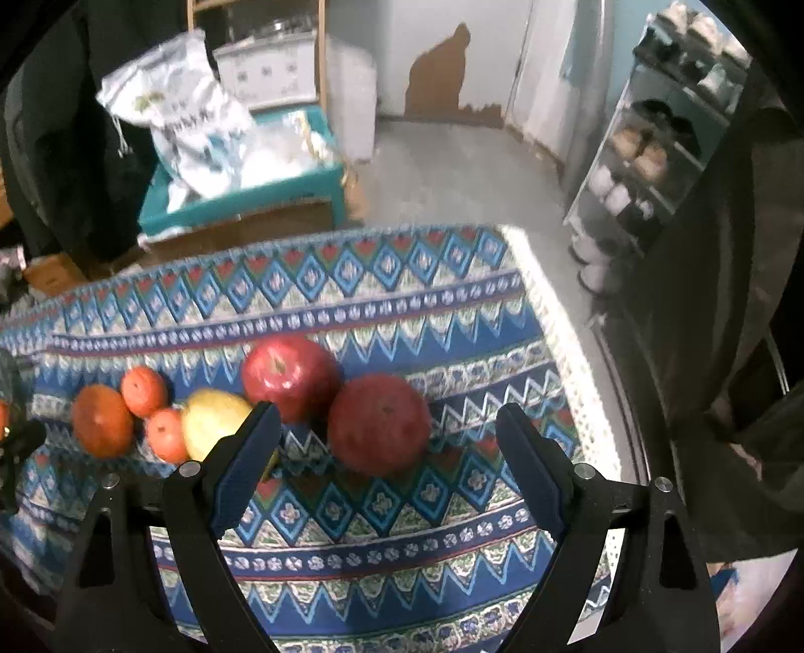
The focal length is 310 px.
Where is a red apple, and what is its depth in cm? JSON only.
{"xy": [378, 427], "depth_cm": 17.8}
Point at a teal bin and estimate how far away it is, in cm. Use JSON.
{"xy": [322, 184], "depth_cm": 43.7}
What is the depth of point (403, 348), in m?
0.268
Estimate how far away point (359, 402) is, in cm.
18.7
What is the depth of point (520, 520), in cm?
18.9
